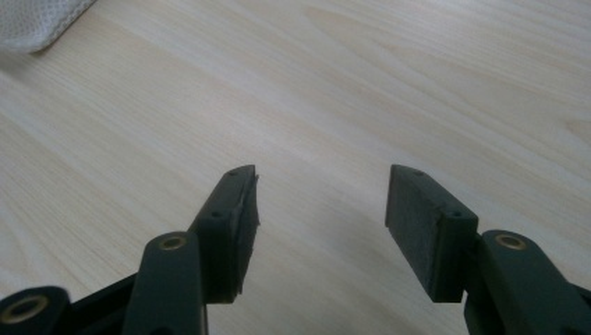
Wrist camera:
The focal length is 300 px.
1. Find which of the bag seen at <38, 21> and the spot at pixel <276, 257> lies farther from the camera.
bag seen at <38, 21>
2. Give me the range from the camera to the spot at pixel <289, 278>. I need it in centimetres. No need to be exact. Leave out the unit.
14
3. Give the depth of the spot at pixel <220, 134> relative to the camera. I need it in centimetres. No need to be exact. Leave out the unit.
17
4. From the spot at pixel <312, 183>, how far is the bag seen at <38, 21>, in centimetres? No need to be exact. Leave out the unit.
22
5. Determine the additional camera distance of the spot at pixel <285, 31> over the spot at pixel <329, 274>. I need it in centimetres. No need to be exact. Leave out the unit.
5
